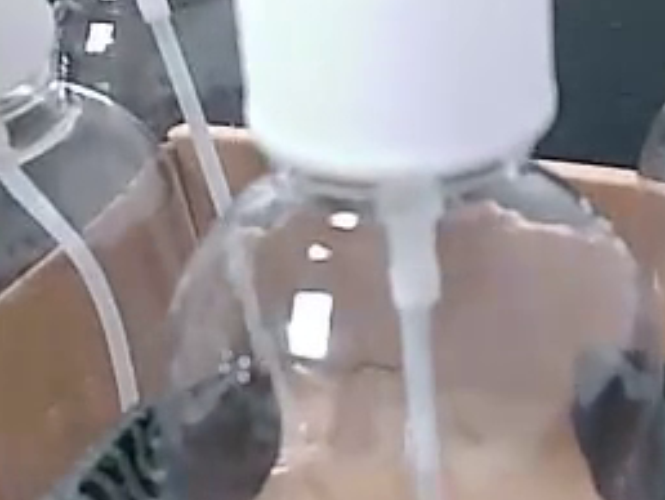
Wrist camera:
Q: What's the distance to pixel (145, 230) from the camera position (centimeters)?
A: 17.7
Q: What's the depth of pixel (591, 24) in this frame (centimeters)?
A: 33.8
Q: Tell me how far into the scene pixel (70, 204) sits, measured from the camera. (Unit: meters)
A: 0.165
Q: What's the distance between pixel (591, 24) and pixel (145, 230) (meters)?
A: 0.202
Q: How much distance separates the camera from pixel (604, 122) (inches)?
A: 11.8
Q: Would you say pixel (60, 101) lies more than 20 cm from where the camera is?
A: no
